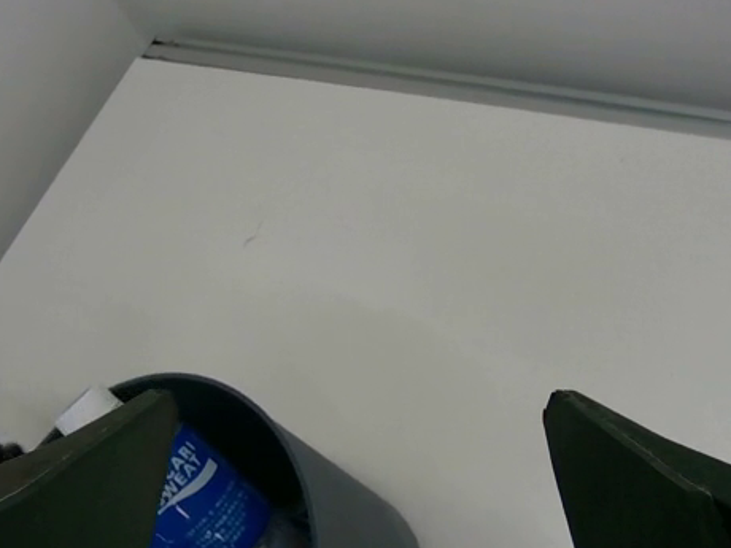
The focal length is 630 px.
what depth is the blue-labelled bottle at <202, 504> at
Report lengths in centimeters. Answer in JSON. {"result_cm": 30.7}
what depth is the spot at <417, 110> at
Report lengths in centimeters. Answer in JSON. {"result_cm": 67.3}
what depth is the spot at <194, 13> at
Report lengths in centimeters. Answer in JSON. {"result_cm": 87.1}
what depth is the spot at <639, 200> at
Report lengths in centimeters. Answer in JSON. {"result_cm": 53.7}
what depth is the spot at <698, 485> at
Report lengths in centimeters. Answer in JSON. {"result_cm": 8.5}
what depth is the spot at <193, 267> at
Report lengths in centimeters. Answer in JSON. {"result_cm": 67.9}
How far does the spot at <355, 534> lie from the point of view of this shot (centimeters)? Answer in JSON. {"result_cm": 30.3}
